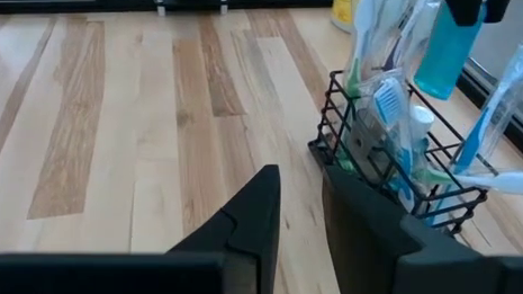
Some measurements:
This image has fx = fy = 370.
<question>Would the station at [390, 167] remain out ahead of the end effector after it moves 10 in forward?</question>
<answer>No</answer>
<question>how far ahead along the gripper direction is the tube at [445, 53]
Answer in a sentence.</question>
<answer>The remaining forward travel before the fingers are even with the tube at [445, 53] is 5.9 in.</answer>
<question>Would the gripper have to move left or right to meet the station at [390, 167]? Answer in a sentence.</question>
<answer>With respect to the fingers, the station at [390, 167] is located on the right.</answer>
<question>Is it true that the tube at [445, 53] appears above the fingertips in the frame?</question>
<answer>Yes.</answer>
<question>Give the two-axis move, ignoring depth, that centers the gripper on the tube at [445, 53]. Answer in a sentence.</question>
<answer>To center the tube at [445, 53] on the tool axis, the gripper moves 4.3 in right and 0.4 in up.</answer>
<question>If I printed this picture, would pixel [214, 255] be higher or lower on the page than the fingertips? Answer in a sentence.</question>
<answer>In the picture, pixel [214, 255] appears lower than the fingertips.</answer>
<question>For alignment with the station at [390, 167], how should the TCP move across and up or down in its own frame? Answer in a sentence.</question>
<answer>The alignment correction needed for the station at [390, 167] in the tool frame is 3.3 in right and 3.1 in down.</answer>
